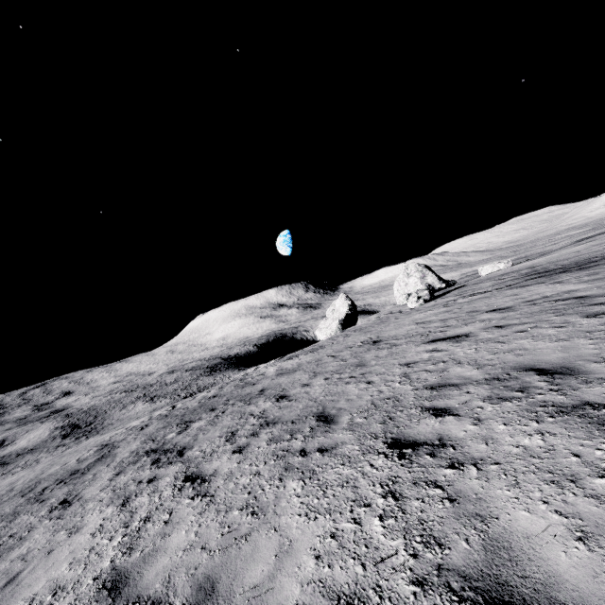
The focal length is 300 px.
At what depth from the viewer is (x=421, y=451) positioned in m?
4.08

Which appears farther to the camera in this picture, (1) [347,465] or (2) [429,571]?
(1) [347,465]

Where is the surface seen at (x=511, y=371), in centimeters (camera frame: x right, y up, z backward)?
(379, -126, -547)

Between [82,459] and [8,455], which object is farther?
[8,455]

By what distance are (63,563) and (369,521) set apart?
15.8 ft

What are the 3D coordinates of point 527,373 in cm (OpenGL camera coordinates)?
(386, -122, -518)

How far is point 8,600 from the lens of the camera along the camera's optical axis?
4.20 metres

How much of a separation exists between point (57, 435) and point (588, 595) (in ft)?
321

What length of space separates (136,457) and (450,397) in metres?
8.85

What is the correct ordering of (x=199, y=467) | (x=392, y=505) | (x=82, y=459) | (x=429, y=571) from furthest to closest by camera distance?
(x=82, y=459)
(x=199, y=467)
(x=392, y=505)
(x=429, y=571)

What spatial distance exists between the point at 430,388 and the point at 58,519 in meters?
8.24

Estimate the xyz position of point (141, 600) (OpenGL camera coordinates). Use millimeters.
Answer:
(-1735, -3210, -3256)

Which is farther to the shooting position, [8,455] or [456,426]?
[8,455]

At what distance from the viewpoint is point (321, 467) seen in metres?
4.55

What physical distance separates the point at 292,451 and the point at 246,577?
235 cm

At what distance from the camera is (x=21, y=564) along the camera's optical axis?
5051mm

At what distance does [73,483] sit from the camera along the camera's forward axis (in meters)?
8.63

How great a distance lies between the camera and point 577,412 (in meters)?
3.72

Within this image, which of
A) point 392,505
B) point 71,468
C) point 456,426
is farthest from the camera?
point 71,468

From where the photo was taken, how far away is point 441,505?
3105 millimetres

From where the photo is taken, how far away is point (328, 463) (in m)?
4.59

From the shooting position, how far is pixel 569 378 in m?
4.55

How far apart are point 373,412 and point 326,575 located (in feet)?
10.8
